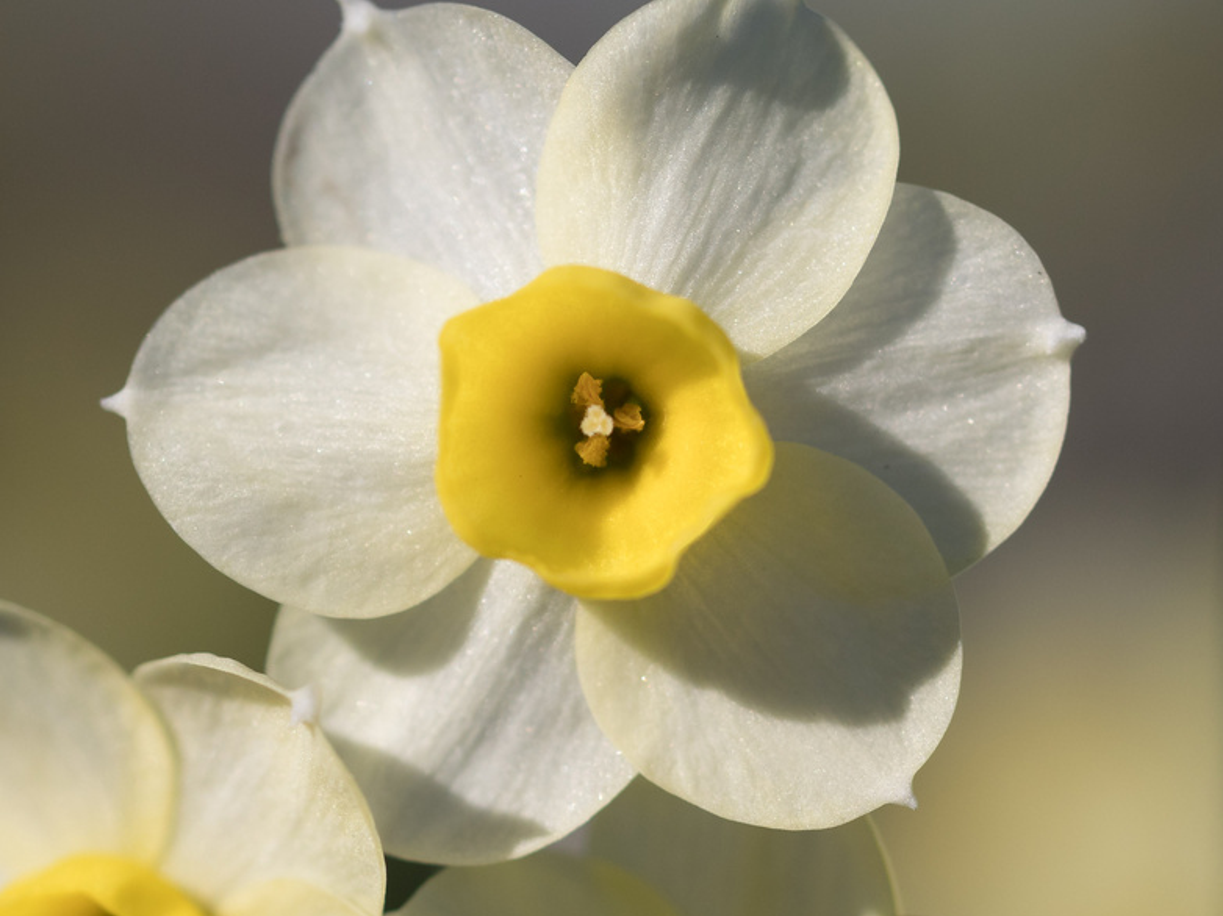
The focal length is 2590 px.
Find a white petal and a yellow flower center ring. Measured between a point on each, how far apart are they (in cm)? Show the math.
White petal: pixel (789, 655), depth ~ 10.1 cm
Yellow flower center ring: pixel (593, 430), depth ~ 10.5 cm
Difference across the image ~ 1.2 cm
Depth difference = 10.5 - 10.1 = 0.4 cm
Total distance = sqrt(difference across the image**2 + depth difference**2) = sqrt(1.2**2 + 0.4**2) = 1.3 cm
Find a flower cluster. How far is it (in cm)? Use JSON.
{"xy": [488, 683], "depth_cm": 10.2}
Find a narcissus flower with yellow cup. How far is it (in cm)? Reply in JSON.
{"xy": [610, 415], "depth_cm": 10.7}
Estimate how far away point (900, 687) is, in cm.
9.9
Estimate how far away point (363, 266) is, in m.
0.10
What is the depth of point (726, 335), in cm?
10.2
